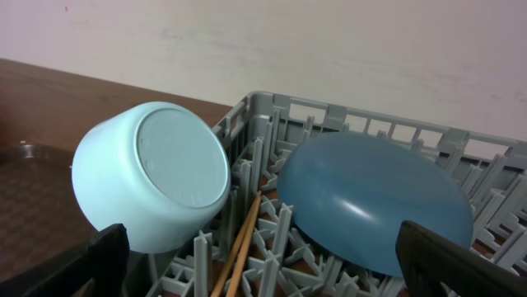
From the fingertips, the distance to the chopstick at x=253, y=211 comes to 23 cm.
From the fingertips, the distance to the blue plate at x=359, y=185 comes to 17 cm.
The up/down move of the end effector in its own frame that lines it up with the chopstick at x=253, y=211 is 13 cm down.
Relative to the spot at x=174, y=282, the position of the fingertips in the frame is higher.
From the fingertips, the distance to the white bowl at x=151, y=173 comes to 10 cm.
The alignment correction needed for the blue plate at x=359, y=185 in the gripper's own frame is 9 cm to the right and 6 cm down.
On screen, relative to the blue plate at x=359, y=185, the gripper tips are lower.
